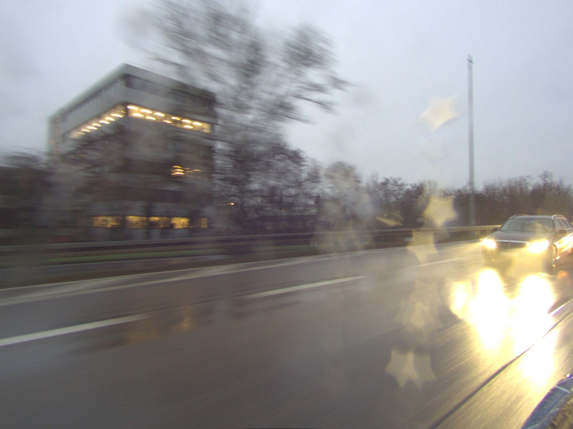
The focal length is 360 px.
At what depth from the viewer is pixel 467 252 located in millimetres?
14075

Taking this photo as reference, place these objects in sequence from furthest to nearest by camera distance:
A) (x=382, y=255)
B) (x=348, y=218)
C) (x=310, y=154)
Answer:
(x=348, y=218) → (x=310, y=154) → (x=382, y=255)

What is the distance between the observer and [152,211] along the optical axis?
33119 mm

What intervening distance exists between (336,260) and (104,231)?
68.9 feet

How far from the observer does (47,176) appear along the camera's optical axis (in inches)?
969

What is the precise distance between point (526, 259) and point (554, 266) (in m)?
0.67

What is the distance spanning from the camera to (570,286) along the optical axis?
296 inches

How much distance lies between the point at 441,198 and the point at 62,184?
5830cm

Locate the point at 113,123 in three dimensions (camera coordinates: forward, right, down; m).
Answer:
(12.36, -6.08, -3.08)

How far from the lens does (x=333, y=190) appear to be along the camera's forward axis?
4444cm

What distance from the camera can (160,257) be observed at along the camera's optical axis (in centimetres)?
2240

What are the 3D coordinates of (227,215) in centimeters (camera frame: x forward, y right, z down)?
(1646, -273, 5)

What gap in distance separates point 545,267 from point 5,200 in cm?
2819

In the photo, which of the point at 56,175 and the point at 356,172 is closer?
the point at 56,175

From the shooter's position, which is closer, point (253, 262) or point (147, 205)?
point (253, 262)

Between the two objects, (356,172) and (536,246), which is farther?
(356,172)

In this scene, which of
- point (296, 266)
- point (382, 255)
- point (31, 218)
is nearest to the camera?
point (296, 266)

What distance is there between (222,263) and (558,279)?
8.32 meters

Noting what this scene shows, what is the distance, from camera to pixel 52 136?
63597 mm

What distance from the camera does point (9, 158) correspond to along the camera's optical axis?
898 inches

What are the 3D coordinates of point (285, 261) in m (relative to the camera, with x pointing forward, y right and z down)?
(10.83, -0.03, 1.38)

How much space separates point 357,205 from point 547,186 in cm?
2195

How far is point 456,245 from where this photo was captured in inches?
658
